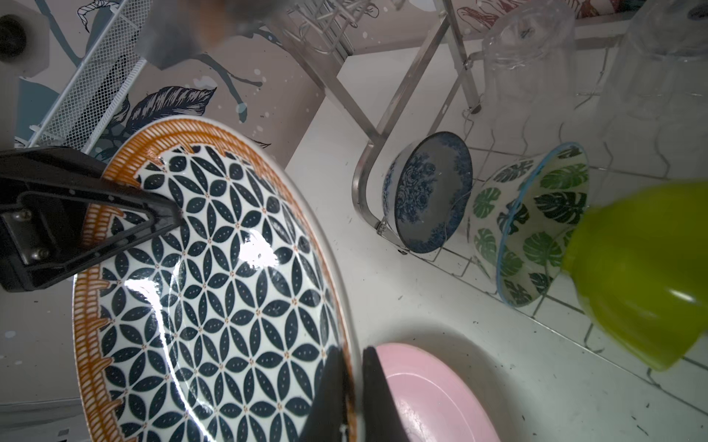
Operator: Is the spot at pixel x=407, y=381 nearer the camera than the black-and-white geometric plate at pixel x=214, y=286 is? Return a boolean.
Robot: false
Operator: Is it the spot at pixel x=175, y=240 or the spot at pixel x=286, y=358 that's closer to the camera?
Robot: the spot at pixel x=286, y=358
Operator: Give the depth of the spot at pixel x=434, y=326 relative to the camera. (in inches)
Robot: around 12.0 in
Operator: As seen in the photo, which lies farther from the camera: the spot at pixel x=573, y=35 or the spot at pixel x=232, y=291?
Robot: the spot at pixel x=573, y=35
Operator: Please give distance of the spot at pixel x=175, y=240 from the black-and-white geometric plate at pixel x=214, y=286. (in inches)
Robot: around 1.7 in
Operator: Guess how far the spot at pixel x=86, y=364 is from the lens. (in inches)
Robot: around 6.3 in
